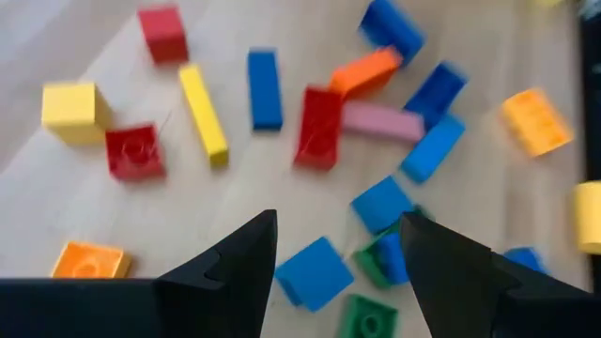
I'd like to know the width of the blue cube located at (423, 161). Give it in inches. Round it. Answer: about 1 inch
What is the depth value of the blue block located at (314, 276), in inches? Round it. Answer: about 6 inches
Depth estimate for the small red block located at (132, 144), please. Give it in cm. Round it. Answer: about 21 centimeters
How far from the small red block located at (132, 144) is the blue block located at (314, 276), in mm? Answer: about 149 millimeters
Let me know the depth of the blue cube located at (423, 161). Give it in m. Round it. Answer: about 0.26 meters
